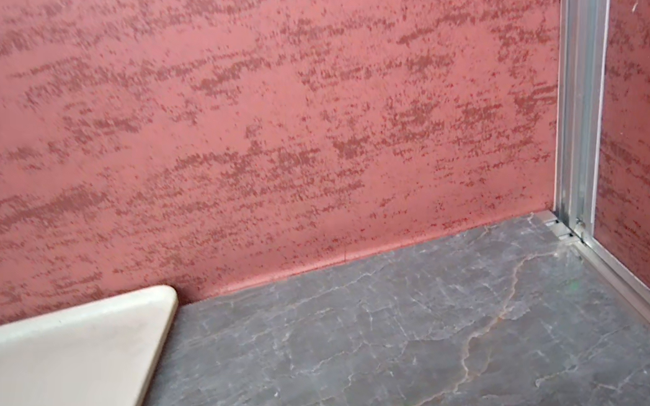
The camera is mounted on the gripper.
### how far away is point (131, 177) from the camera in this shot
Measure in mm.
It's roughly 441 millimeters from the lens.

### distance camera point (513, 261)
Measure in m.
Approximately 0.389 meters.

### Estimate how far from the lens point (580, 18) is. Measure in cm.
Around 36.9 centimeters.

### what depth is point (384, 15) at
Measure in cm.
That's 38.4 centimeters.

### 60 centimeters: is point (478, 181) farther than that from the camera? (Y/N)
N

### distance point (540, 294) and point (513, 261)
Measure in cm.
roughly 4.9 centimeters

